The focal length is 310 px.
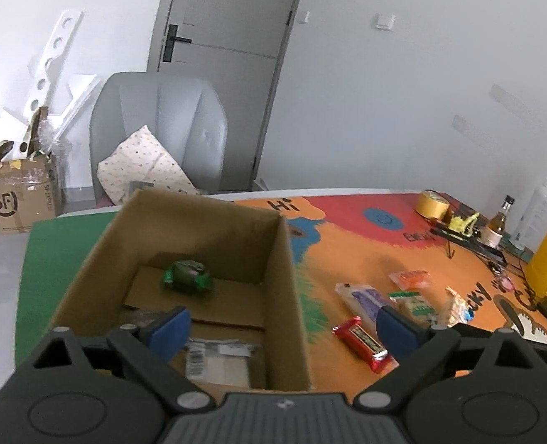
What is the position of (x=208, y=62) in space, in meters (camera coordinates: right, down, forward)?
(-0.405, -0.983, 1.700)

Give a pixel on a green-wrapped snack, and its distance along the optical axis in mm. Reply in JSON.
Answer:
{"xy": [188, 276], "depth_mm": 294}

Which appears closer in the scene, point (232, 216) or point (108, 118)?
point (232, 216)

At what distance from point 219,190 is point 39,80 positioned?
58.32 inches

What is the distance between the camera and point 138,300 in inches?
11.36

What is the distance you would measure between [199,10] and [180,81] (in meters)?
0.909

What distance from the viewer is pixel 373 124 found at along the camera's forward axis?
1.341 metres

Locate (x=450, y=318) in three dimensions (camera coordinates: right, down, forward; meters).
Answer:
(0.211, 0.113, 0.313)

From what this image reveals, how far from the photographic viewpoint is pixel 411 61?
1109 mm

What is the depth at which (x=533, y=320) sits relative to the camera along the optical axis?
1.345ft

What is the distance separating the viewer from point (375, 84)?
130.0 cm

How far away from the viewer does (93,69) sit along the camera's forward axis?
53.89 inches

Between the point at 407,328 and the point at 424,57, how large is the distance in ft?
4.350

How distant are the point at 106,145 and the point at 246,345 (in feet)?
2.826

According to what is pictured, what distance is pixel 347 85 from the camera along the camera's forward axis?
1454 millimetres

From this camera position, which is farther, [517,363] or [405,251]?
[405,251]

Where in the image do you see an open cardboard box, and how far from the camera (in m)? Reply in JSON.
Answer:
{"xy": [213, 228], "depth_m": 0.320}

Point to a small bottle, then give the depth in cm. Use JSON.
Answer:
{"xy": [501, 217], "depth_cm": 60.5}

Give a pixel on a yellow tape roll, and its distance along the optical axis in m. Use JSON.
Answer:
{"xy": [432, 205], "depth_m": 0.688}

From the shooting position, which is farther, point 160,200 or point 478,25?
point 478,25

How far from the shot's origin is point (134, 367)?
69 mm

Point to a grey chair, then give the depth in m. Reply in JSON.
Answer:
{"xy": [159, 133], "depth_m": 0.995}
